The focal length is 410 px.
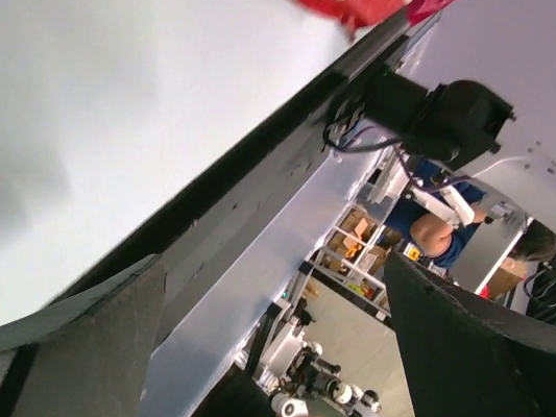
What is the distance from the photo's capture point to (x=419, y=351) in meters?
0.113

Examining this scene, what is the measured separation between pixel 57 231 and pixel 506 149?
415 mm

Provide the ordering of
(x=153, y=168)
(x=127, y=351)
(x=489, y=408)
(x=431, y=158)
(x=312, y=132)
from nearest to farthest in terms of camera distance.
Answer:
(x=489, y=408)
(x=127, y=351)
(x=153, y=168)
(x=312, y=132)
(x=431, y=158)

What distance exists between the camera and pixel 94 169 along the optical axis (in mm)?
165

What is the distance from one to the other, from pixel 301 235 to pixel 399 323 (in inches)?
21.25

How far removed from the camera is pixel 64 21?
4.70 inches

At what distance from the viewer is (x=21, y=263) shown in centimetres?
15.7

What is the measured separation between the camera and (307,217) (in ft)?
2.056

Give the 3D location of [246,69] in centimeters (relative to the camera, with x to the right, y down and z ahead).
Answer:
(-1.8, -7.8, 22.8)

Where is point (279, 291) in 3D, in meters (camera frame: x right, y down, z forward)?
(0.002, 0.163, 0.801)

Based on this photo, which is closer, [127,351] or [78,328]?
[78,328]

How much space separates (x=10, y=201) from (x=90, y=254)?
0.061 meters

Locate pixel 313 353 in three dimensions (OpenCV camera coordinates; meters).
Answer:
(0.094, 0.385, 1.073)

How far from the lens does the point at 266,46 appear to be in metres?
0.233

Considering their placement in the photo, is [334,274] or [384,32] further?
[334,274]

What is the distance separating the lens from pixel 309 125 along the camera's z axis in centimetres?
37.7

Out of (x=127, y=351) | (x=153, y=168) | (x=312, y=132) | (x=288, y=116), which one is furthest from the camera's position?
(x=312, y=132)

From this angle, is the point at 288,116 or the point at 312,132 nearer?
the point at 288,116

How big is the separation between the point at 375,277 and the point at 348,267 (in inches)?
11.42

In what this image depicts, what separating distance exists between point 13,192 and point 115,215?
6.0 cm

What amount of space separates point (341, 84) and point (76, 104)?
0.306 m

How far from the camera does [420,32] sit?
595mm

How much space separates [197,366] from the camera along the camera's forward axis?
525 millimetres
